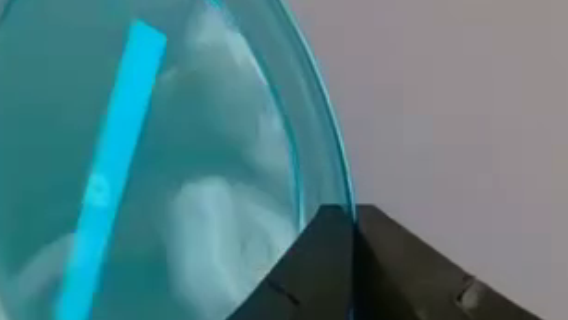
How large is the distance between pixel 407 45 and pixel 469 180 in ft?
0.166

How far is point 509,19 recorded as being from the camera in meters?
0.203

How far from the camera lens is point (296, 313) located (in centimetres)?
6.6

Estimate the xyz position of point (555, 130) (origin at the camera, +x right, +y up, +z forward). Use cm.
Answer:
(8.8, 1.0, 19.3)

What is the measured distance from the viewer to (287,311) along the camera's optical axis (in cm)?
6.7

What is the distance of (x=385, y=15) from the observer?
0.209 metres

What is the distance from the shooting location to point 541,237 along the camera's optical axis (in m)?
0.187

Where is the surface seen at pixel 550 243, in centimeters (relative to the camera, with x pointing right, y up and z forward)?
(8.3, -2.6, 18.7)

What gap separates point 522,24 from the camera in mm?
202

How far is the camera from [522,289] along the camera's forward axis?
0.185 m

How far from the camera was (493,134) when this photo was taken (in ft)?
0.643

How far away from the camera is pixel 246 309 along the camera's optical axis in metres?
0.068

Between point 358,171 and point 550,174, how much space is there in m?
0.061

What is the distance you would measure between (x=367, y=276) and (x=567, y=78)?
0.472 feet

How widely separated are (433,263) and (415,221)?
11.5 centimetres

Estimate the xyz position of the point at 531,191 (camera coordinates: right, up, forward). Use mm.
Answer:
(79, -10, 191)
